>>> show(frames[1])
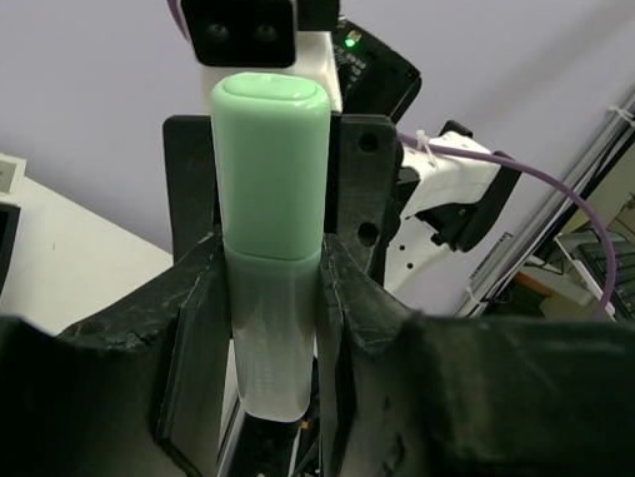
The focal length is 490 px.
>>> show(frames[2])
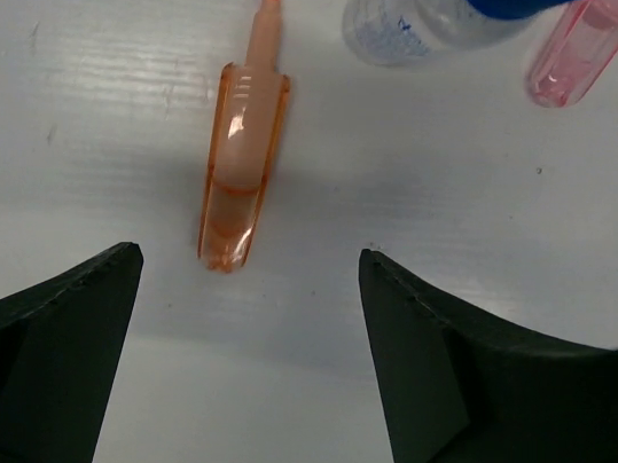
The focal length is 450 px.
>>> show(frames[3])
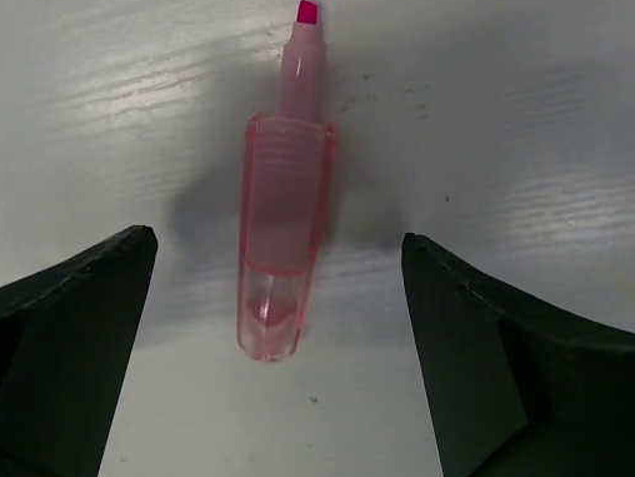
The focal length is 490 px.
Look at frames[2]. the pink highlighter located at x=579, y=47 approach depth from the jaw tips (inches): 3
